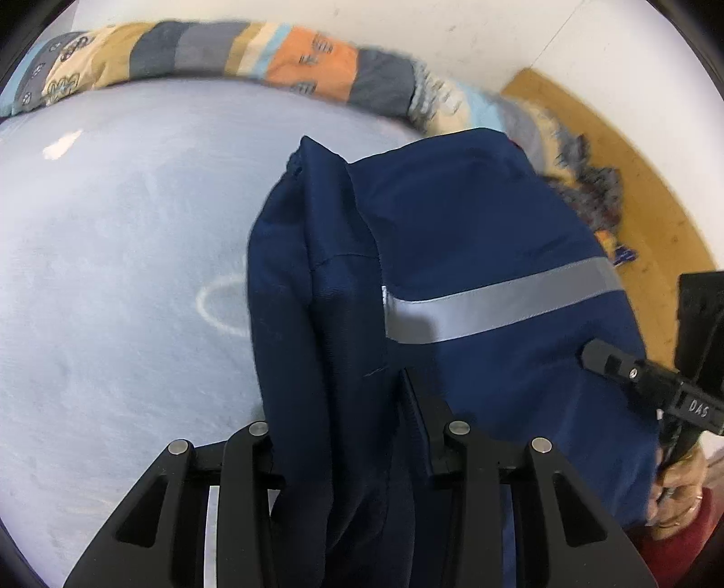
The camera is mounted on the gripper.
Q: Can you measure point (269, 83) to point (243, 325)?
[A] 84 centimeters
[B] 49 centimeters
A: [B]
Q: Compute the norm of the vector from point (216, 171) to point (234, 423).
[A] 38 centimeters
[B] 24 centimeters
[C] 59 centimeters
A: [B]
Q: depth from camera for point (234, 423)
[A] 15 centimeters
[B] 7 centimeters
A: [A]
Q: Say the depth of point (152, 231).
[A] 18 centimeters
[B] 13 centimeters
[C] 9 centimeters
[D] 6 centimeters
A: [A]
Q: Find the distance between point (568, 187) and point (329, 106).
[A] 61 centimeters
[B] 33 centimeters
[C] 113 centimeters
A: [A]
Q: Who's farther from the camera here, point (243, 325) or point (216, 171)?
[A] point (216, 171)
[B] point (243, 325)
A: [A]
